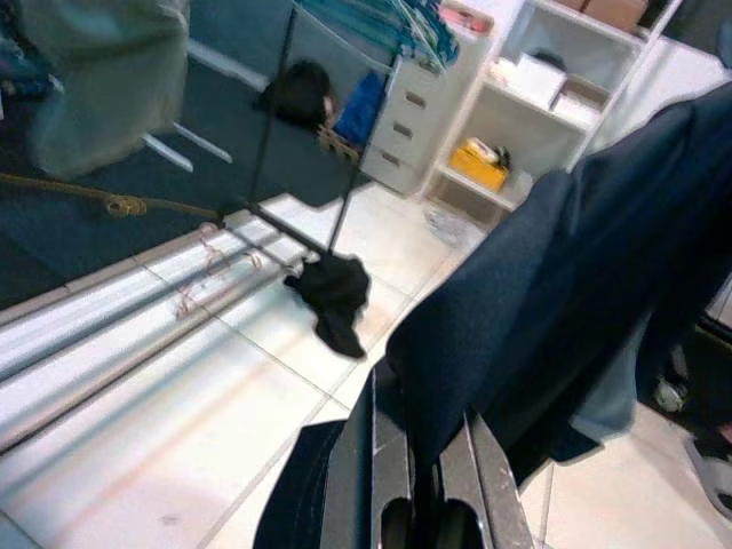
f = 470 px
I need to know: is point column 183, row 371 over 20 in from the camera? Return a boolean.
True
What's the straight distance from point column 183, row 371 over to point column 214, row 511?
12.2 in.
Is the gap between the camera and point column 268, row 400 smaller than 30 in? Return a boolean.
False
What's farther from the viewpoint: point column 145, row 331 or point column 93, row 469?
Point column 145, row 331.
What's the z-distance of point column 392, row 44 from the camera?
36.2 in.
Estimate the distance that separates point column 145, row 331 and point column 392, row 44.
32.1 in.
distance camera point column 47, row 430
31.7 in.
